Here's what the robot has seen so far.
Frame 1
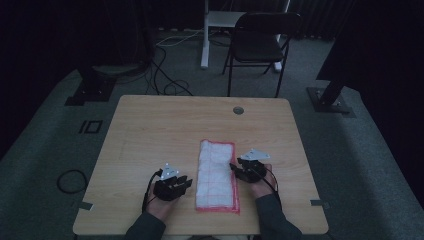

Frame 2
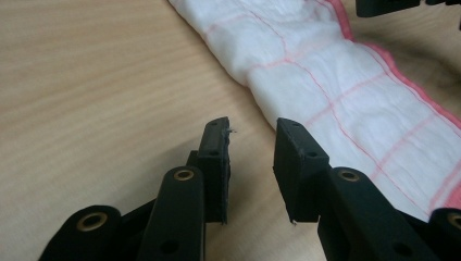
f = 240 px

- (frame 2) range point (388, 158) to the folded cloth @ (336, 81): 6.6 centimeters
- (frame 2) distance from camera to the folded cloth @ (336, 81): 18.1 centimeters
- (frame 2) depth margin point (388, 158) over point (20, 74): 2.6 centimeters
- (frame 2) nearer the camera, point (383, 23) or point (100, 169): point (100, 169)
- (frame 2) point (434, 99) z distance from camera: 19.8 centimeters
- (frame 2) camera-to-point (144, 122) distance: 12.7 centimeters
